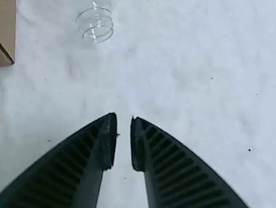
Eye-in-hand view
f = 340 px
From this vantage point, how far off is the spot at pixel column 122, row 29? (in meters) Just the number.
0.228
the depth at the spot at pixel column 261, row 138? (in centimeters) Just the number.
20.1
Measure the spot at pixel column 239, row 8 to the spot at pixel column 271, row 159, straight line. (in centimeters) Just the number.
10.4
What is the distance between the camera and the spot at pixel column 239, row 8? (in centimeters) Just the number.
23.5
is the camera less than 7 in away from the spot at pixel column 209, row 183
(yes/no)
yes
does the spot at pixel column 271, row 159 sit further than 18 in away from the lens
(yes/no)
no
